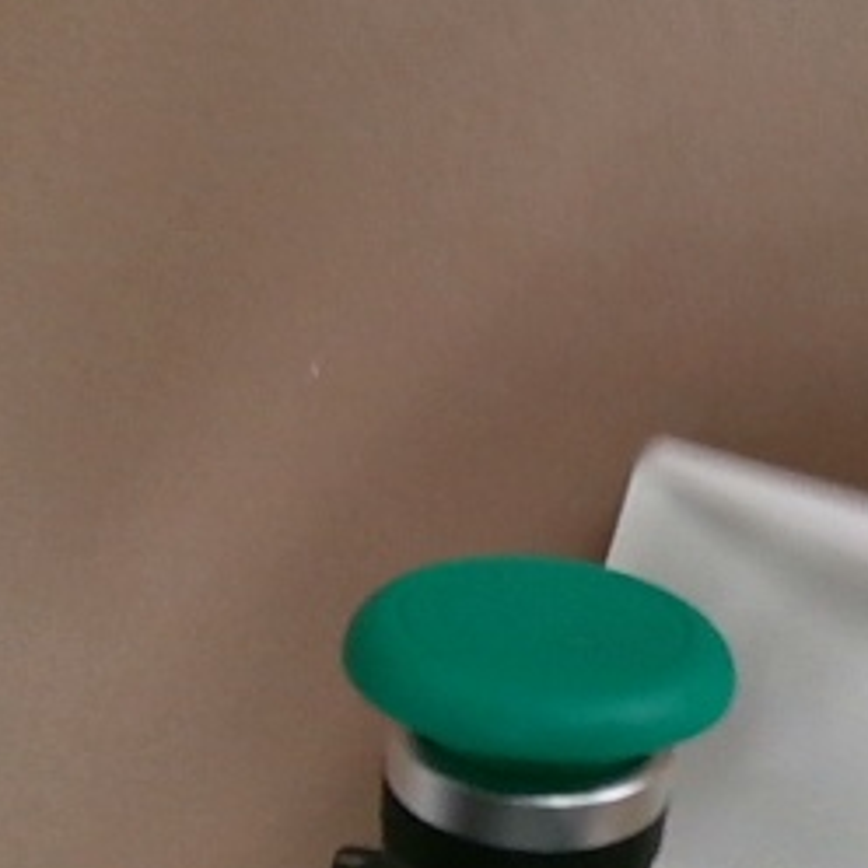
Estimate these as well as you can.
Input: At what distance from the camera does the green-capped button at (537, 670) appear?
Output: About 5.3 in from the camera.
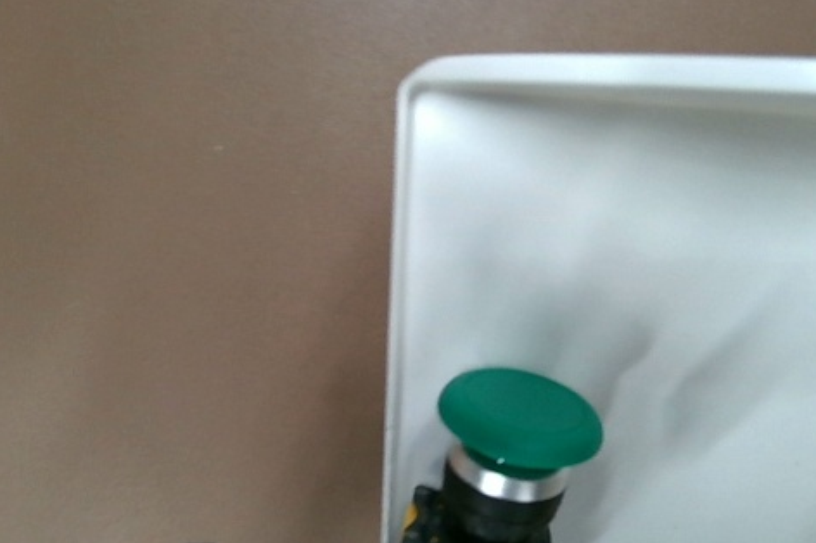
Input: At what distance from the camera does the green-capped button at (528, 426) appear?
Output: About 6.0 in from the camera.
